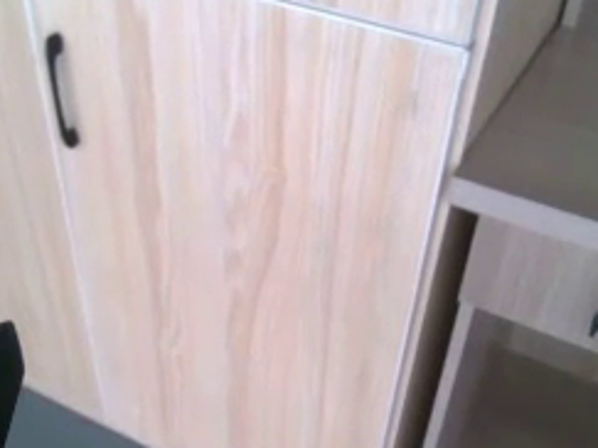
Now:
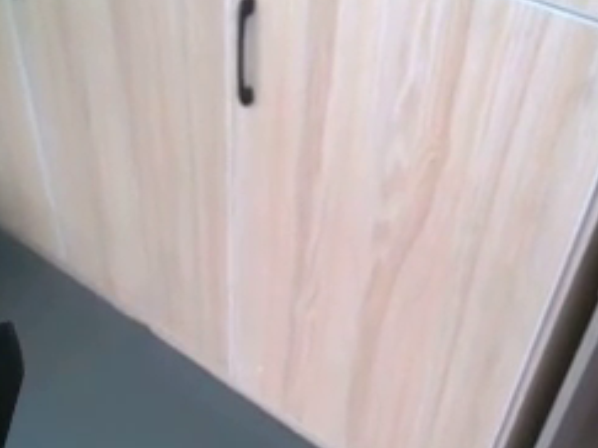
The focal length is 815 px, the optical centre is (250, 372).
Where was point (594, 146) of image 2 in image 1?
[428, 158]
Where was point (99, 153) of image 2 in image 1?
out of view
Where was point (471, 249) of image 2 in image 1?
[325, 270]
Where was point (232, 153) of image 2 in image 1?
[66, 196]
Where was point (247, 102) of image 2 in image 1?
[72, 142]
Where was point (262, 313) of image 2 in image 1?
[127, 354]
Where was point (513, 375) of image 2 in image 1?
[387, 388]
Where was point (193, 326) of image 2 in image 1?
[59, 373]
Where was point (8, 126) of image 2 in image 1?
out of view
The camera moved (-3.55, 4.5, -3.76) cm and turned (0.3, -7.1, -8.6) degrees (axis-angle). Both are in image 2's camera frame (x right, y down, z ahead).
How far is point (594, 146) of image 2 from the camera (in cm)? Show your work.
Match in image 1: (428, 158)
Lens distortion: small
Without the rotation = (428, 158) rotated by (-0.3, 7.1, 8.6) degrees = (568, 192)
Parallax in y = 192 - 146 = 46 px
Pixels from centre = 192 - 372 = -180 px
Depth = (focal length × move down - pixels from centre × move ahead) / parallax = (815 × 4.5 - (-180) × (-3.76)) / 46 = (3667.5 - 676.8) / 46 = 2990.7 / 46 = 65.0 cm
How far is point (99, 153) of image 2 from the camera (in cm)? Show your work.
Match in image 1: out of view, so can't triangulate
Estimated depth ≈ 106.5 cm
